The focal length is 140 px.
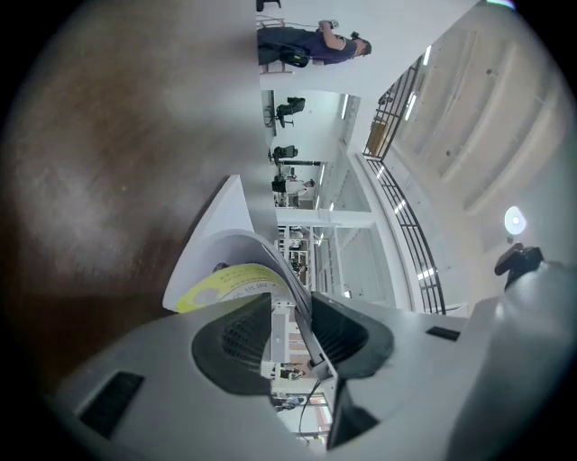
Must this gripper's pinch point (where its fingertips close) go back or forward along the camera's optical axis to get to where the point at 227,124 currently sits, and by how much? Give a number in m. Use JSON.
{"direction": "forward", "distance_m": 0.057}

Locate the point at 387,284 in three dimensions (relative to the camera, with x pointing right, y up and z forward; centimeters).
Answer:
(162.0, -96.6, 191.3)

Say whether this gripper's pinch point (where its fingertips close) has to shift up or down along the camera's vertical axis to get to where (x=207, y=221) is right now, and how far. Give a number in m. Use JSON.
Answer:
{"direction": "up", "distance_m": 0.060}

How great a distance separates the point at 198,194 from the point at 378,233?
110.34 inches

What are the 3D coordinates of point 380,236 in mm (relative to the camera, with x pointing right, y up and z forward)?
(1656, -158, 2240)

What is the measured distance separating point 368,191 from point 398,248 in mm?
1517

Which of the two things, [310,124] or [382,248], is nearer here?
[382,248]

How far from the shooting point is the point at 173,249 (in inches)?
3.74

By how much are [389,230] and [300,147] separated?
167.83 inches

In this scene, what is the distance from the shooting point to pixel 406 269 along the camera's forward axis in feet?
5.84

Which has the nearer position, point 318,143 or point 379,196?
point 379,196

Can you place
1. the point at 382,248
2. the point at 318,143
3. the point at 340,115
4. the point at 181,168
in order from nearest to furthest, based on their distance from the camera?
1. the point at 181,168
2. the point at 382,248
3. the point at 340,115
4. the point at 318,143

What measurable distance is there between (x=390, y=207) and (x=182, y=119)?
10.853 feet

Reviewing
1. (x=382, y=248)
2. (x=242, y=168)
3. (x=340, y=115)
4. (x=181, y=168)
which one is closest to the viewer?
(x=181, y=168)

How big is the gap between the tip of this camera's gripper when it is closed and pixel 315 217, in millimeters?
2407

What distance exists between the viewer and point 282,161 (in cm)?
507.8

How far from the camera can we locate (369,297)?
8.989 ft

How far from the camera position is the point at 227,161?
0.18m

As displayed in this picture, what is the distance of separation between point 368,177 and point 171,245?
396.4 centimetres

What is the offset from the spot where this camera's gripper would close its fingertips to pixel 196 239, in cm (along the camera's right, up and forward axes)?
(-10.4, 4.1, 1.1)

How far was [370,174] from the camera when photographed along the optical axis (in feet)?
10.42

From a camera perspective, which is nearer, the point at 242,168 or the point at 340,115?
the point at 242,168

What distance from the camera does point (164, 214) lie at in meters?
0.09

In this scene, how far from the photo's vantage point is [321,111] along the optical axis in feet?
11.69

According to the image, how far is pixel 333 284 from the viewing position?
2.35 metres

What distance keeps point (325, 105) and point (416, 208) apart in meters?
3.98

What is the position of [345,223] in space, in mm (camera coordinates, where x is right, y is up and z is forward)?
(1045, 79, 2490)
